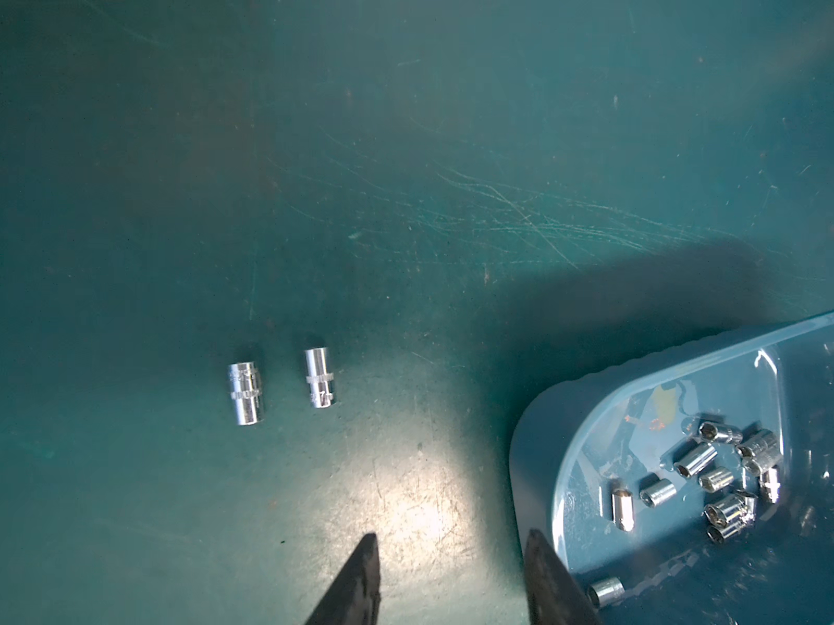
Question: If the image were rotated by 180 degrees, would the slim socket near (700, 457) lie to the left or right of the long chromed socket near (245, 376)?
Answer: left

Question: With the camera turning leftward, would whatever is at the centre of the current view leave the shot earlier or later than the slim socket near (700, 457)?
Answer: later

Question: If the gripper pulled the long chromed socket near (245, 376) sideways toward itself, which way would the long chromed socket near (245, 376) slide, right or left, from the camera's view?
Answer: right

